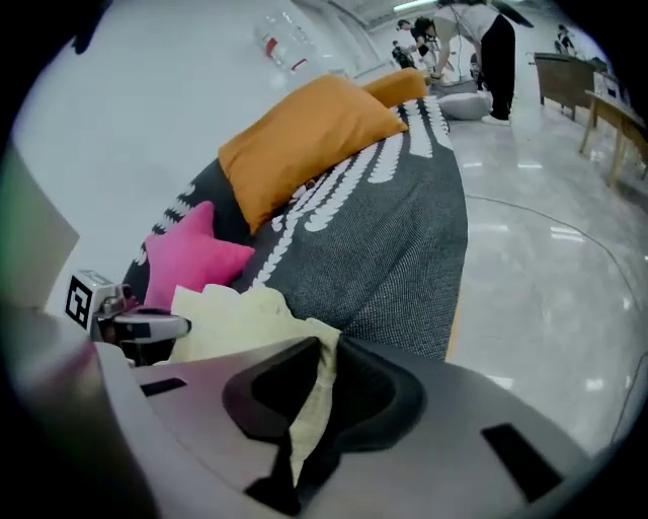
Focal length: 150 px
Looking at this photo, what's the depth of the point at (438, 152)? Tell me briefly. Looking through the camera, the point at (438, 152) is about 21.0 centimeters away.
Looking at this photo, what's the depth of the point at (240, 251)? Tell me briefly. Looking through the camera, the point at (240, 251) is about 33.9 centimeters away.
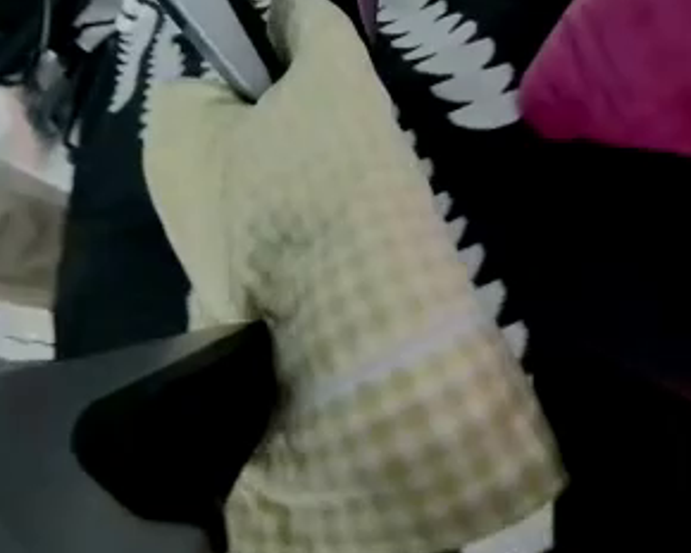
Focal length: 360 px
Looking at this photo, what's the depth of the point at (275, 253)? Tell me briefly. Looking through the camera, the point at (275, 253) is about 10.9 centimeters away.
Looking at this photo, what's the depth of the point at (208, 91)? Tell me briefly. Looking through the camera, the point at (208, 91) is about 12.7 centimeters away.
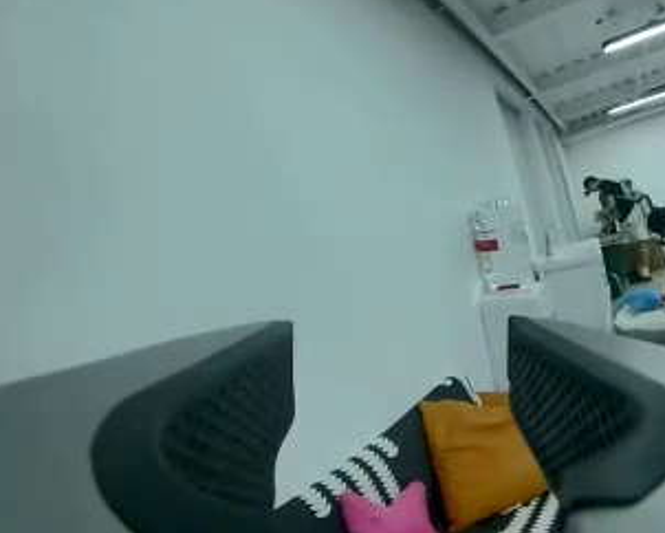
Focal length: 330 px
Looking at this photo, what's the depth of the point at (106, 71)? Tell me briefly. Looking through the camera, the point at (106, 71) is about 59.9 centimeters away.
Looking at this photo, what's the depth of the point at (285, 64)? Tell me briefly. Looking through the camera, the point at (285, 64) is about 93.0 centimeters away.
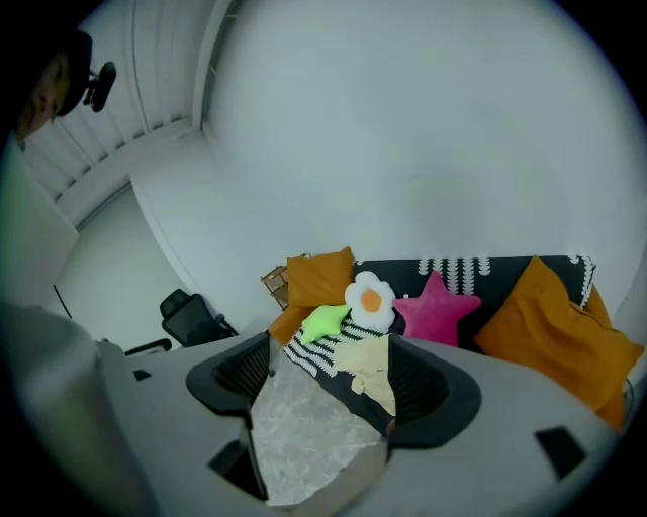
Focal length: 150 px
Looking at this photo, what's the depth of the point at (198, 287)? Tell me briefly. Looking through the camera, the point at (198, 287) is about 133.5 centimeters away.
Looking at this photo, what's the depth of the point at (446, 269)? Tell me briefly. Looking through the camera, the point at (446, 269) is about 63.9 centimeters away.
